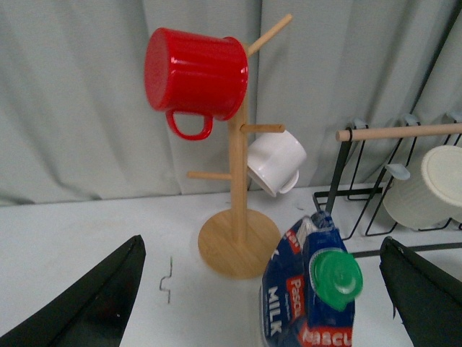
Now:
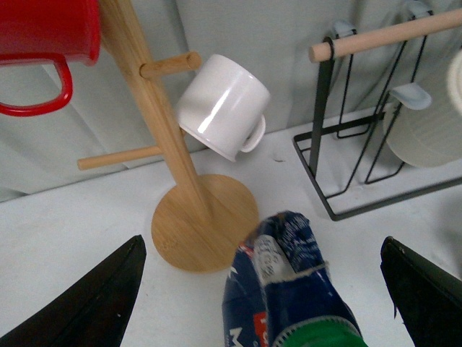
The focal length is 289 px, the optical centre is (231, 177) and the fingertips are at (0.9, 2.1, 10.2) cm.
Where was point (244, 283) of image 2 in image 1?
[282, 260]
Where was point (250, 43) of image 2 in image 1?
[297, 121]
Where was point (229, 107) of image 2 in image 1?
[280, 159]
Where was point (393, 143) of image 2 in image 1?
[387, 204]
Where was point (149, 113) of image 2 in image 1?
[235, 152]
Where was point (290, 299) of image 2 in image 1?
[319, 239]
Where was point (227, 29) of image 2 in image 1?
[284, 110]
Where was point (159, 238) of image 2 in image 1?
[204, 247]
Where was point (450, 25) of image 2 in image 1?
[434, 133]
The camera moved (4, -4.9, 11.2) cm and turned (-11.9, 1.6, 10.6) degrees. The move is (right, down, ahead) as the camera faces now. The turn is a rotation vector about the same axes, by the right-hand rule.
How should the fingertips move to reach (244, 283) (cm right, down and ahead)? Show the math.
In image 1: (282, 260)
Lens distortion: small
With the camera's turn undone = (282, 260) rotated by (11.9, -1.6, -10.6) degrees = (281, 188)
Shift in y = 188 − 283 = -95 px
Pixels from centre = 188 − 177 = 11 px
Depth = (focal length × move down − pixels from centre × move ahead) / shift = (289 × (-4.9) − 11 × 11.2) / (-95) = (-1416.1 − 123.2) / (-95) = -1539.3 / (-95) = 16.2 cm
Right of the camera = (x − centre x) × depth / focal length = (244 − 231) × 16.2 / 289 = 0.7 cm
Down from the camera = (y − centre y) × depth / focal length = (283 − 177) × 16.2 / 289 = 5.9 cm
From the fingertips = (right, down, depth) − fingertips = (0.7, 5.9, 16.2) − (0.9, 2.1, 10.2) = (-0.2, 3.8, 6.0) cm
Between the fingers? no
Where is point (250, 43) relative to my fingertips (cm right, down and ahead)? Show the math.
In image 1: (297, 121)
Lens distortion: small
With the camera's turn undone = (297, 121) rotated by (11.9, -1.6, -10.6) degrees = (275, 44)
Shift in x = 275 − 250 = 25 px
Pixels from centre = 275 − 231 = 44 px
Depth = (focal length × move right − pixels from centre × move ahead) / shift = (289 × 4 − 44 × 11.2) / 25 = (1156 − 492.8) / 25 = 663.2 / 25 = 26.5 cm
Right of the camera = (x − centre x) × depth / focal length = (250 − 231) × 26.5 / 289 = 1.7 cm
Down from the camera = (y − centre y) × depth / focal length = (43 − 177) × 26.5 / 289 = -12.3 cm
From the fingertips = (right, down, depth) − fingertips = (1.7, -12.3, 26.5) − (0.9, 2.1, 10.2) = (0.8, -14.4, 16.3) cm
Between the fingers? no
